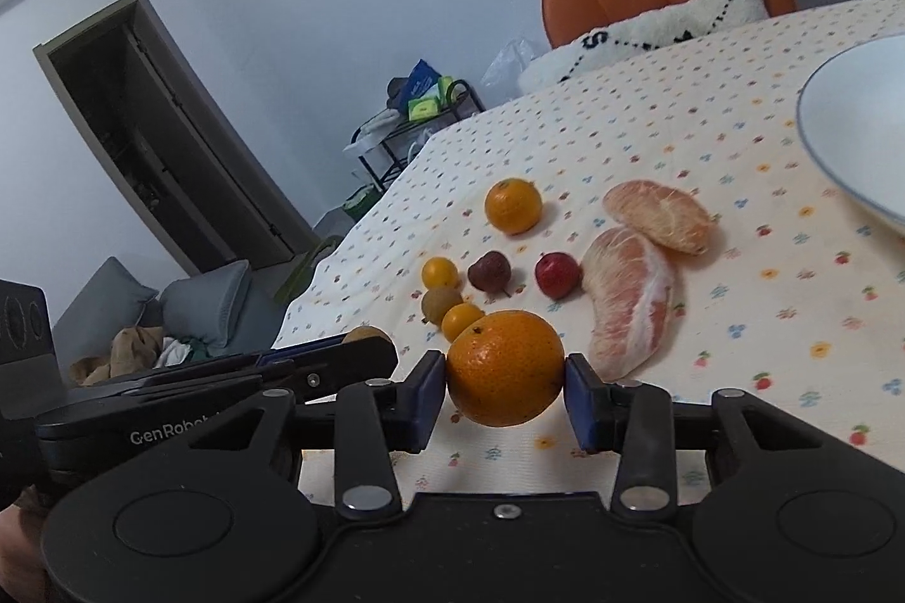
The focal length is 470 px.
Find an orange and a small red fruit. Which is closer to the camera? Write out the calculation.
Orange: pixel (506, 363), depth: about 12.9 cm
Small red fruit: pixel (558, 275), depth: about 24.7 cm
Compare the depths: 12.9 < 24.7
Closer to the camera: orange
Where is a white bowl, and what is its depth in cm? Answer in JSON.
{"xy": [900, 118], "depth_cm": 20.1}
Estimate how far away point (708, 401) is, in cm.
16.3
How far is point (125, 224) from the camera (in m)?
1.79
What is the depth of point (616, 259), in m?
0.23
